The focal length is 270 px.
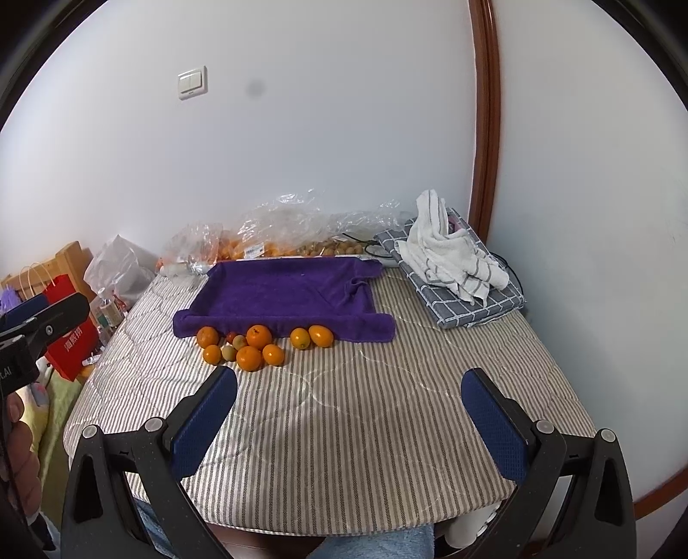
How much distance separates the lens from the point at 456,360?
389 millimetres

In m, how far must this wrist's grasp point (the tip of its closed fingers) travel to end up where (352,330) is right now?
0.298

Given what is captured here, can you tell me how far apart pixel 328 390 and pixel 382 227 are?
0.434 meters

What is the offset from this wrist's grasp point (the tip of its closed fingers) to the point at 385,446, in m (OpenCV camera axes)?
(0.043, 0.150, 0.151)

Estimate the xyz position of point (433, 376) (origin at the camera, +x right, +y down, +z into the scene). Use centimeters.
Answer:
(12.5, 12.5, 36.7)

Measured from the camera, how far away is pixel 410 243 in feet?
1.808

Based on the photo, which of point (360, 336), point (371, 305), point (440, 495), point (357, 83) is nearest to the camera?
point (440, 495)

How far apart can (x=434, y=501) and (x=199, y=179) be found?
85.2 centimetres

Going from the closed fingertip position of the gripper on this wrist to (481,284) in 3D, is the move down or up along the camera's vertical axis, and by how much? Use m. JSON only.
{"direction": "up", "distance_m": 0.051}

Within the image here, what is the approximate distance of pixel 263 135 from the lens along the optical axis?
571mm

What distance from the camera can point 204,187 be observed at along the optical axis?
62.6cm

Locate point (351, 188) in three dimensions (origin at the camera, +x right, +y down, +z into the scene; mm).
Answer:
(5, -280, 678)

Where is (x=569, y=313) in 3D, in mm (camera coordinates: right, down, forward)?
(456, 43, 406)

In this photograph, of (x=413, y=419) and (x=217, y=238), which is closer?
(x=413, y=419)

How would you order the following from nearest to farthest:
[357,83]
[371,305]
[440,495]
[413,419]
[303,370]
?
1. [440,495]
2. [413,419]
3. [303,370]
4. [371,305]
5. [357,83]

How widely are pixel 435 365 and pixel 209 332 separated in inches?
14.80

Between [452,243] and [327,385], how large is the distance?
34.8 centimetres

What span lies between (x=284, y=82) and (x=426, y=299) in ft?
2.039

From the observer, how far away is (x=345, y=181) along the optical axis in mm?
666

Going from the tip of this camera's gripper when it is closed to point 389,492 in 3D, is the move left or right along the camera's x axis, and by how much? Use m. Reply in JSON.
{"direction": "right", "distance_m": 0.043}

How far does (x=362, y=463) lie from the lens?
263 mm

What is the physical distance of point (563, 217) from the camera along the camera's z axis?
399 mm

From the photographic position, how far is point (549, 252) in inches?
18.15

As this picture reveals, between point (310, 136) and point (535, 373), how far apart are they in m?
0.714

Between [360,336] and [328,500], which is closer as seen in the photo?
[328,500]

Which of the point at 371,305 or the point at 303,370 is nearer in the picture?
the point at 303,370

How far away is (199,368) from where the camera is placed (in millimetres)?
375
